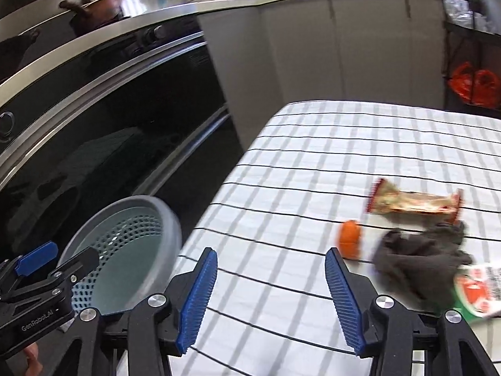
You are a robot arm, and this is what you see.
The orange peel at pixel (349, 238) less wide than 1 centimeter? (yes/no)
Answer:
no
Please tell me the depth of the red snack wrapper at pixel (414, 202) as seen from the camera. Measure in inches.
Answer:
10 inches
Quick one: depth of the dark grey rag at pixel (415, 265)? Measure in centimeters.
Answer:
16 centimeters
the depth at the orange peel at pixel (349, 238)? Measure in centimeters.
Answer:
23 centimeters
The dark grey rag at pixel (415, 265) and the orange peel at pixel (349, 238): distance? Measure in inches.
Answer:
3 inches
